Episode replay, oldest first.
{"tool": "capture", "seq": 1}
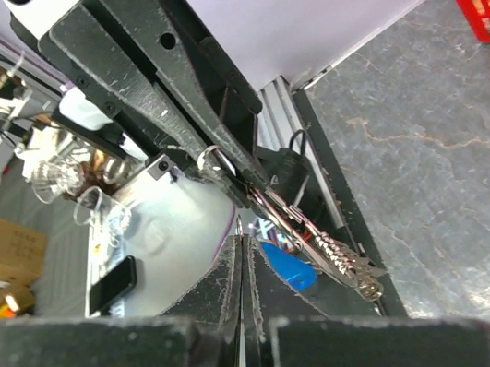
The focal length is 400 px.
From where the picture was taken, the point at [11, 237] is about 272.1 cm away.
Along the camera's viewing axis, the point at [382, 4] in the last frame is 71.1 cm out.
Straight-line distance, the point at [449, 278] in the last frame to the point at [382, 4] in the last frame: 50.4 cm.
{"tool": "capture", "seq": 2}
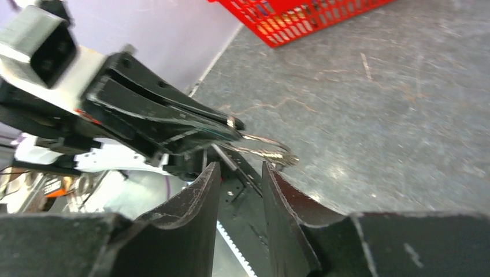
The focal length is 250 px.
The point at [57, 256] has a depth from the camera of 3.1 cm.
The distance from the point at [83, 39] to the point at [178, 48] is 23.5 cm.
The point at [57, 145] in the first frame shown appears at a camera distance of 124.8 cm.
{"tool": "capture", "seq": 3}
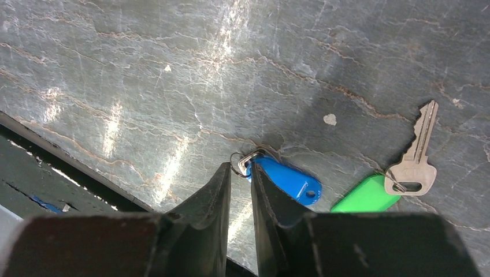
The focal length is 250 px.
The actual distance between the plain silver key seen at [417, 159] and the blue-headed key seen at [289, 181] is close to 6.8 cm.
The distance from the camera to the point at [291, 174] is 15.2 cm.
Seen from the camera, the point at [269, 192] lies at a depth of 9.6 cm.
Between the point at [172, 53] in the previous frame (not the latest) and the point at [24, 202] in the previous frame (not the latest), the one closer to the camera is the point at [172, 53] in the previous frame (not the latest).
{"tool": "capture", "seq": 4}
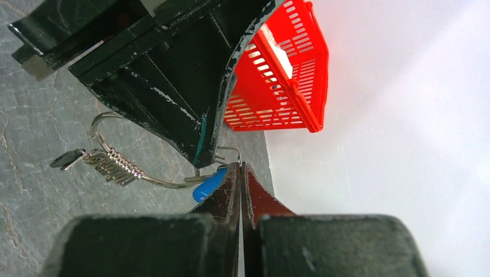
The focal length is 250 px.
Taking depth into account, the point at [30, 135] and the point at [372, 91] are 72.2 cm apart.
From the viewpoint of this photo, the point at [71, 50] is 8.8 cm away.
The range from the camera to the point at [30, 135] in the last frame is 32.4 cm.
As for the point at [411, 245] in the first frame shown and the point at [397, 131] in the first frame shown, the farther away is the point at [397, 131] in the first frame shown.
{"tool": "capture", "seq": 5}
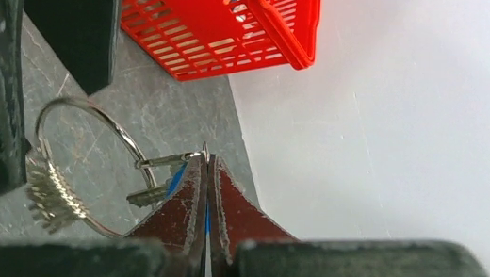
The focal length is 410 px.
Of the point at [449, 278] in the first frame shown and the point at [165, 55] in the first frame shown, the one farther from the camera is the point at [449, 278] in the first frame shown.
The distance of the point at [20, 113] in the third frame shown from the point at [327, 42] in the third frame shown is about 24.9 cm.
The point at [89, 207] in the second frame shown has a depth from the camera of 83.1 cm.
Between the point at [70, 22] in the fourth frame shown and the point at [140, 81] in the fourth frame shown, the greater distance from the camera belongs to the point at [140, 81] in the fourth frame shown.
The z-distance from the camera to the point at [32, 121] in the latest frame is 45.5 cm.
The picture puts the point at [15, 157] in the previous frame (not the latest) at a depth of 30.9 cm.
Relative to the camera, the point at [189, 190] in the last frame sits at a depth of 10.7 cm.
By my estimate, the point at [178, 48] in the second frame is 71.1 cm from the camera.
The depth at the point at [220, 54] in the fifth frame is 59.2 cm.
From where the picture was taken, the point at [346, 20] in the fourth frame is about 68.7 cm away.
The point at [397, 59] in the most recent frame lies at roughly 70.2 cm from the camera.
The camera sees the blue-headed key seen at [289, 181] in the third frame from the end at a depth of 15.3 cm.
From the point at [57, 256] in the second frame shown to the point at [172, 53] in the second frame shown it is 74.7 cm.
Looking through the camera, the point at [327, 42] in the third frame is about 11.7 cm away.
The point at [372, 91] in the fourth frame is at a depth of 66.4 cm.
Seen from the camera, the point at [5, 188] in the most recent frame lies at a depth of 10.5 cm.
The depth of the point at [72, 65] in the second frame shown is 19.5 cm.
